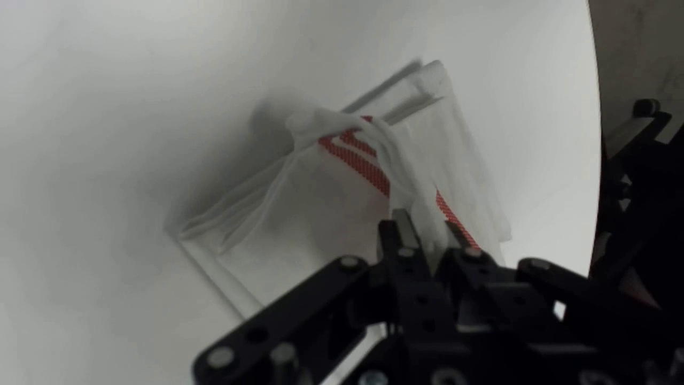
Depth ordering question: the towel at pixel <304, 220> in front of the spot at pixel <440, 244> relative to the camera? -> No
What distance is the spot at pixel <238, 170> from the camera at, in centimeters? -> 21.7 cm
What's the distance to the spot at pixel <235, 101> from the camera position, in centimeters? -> 20.7 cm
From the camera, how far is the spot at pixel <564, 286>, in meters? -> 0.113 m
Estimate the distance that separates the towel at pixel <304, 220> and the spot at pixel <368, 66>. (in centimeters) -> 9.3 cm
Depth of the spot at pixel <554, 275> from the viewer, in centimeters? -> 11.8 cm
